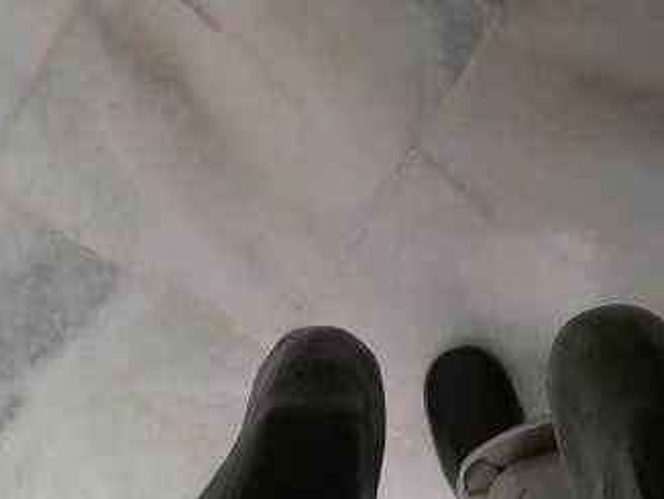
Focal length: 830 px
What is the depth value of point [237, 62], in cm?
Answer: ~66.0 cm.
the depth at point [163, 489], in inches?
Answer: ~25.9 in.
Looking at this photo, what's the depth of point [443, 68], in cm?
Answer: ~65.0 cm.
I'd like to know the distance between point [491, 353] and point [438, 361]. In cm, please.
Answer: ~4.2 cm.
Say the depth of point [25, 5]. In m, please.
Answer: ~0.691 m.
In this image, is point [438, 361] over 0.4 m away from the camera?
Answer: Yes.
